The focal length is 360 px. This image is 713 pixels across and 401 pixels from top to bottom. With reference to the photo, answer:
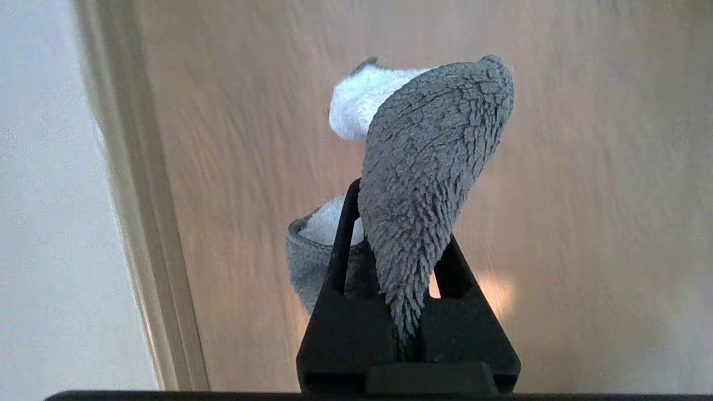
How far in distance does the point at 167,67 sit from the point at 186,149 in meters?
0.09

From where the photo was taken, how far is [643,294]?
40.1cm

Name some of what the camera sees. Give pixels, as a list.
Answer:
- cloth (429, 167)

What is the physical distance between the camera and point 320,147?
401 mm

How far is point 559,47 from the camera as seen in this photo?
34.8 centimetres

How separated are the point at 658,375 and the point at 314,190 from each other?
46.1 centimetres

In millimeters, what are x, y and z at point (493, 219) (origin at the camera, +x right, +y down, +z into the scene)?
(153, 13, 399)

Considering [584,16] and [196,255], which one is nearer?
[584,16]

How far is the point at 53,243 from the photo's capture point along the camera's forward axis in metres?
0.36

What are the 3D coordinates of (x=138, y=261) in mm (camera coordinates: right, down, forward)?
(-248, 61, 411)

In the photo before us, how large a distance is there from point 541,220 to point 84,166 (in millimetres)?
475

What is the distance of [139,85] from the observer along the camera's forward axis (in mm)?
405

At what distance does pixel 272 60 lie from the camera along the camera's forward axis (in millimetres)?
387

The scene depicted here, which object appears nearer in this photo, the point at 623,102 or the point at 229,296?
the point at 623,102

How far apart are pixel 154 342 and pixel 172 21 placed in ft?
1.20

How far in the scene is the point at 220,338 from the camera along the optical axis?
0.49 metres

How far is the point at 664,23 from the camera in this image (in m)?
0.33
